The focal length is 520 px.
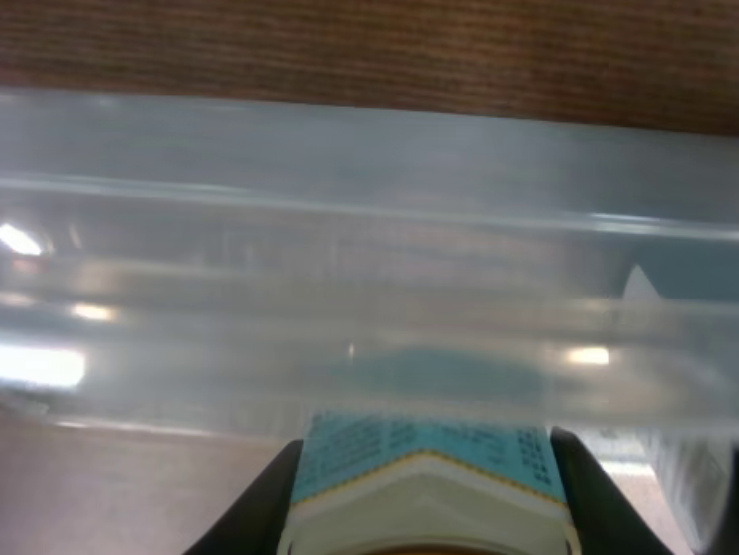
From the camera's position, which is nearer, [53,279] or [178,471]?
[53,279]

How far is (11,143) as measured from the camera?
12.9 cm

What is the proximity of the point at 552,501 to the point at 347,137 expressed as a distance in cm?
8.7

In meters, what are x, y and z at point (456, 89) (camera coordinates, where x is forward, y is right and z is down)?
(0.118, 0.020, -0.044)

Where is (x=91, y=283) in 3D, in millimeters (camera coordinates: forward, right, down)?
(145, -76, 2)

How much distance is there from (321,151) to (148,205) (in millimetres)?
47

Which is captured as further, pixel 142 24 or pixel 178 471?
pixel 178 471

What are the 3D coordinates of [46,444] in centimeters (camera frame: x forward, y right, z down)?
(19.7, -11.9, 6.2)

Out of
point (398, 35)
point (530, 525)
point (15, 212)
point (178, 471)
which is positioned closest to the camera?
point (530, 525)

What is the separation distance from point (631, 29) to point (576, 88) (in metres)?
0.016

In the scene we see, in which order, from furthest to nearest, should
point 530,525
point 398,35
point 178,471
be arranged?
point 178,471, point 398,35, point 530,525

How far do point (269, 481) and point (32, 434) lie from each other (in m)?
0.165

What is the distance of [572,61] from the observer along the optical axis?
0.112 m

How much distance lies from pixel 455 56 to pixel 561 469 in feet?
0.293

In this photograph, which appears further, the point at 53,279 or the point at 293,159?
the point at 53,279

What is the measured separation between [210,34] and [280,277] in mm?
60

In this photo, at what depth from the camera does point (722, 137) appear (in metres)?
0.117

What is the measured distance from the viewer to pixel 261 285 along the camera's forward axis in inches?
5.50

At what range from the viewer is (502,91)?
0.385ft

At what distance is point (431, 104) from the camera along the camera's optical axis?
12.1 centimetres

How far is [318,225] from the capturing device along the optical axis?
0.425 feet

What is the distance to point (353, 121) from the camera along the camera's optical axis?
119mm

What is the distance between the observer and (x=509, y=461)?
69mm
